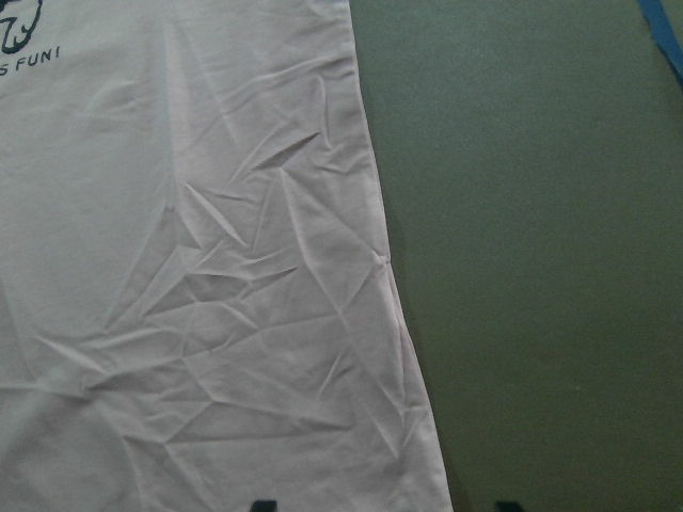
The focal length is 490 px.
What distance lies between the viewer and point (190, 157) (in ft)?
0.91

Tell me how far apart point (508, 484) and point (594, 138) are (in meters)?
0.16

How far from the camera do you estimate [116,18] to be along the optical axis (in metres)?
0.31

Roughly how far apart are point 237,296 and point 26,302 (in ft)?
0.41

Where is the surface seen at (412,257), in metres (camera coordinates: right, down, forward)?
(0.034, 0.002, 0.239)

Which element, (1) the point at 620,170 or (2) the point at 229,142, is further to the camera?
(2) the point at 229,142

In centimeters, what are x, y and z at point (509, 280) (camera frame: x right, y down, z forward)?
(7.7, 1.2, 22.7)

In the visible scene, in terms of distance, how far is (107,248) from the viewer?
27.4 centimetres

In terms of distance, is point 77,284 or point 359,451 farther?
point 77,284

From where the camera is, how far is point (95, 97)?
299 mm

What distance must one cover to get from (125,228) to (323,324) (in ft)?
0.41

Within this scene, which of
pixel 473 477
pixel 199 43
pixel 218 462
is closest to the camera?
pixel 473 477

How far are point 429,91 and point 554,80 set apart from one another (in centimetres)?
6.1

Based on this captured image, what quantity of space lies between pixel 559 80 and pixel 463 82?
0.152 ft

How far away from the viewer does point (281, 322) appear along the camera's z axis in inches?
9.59

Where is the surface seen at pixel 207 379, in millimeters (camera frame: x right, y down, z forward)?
(-67, 62, 244)

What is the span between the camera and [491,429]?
0.703 feet

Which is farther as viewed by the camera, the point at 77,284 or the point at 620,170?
the point at 77,284

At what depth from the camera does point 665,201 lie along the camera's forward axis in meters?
0.22

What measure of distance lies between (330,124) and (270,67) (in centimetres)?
5.3

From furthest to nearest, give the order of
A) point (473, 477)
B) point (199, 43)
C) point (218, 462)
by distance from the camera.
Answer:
point (199, 43)
point (218, 462)
point (473, 477)

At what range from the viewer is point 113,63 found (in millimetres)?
301

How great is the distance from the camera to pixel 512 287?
0.23 meters
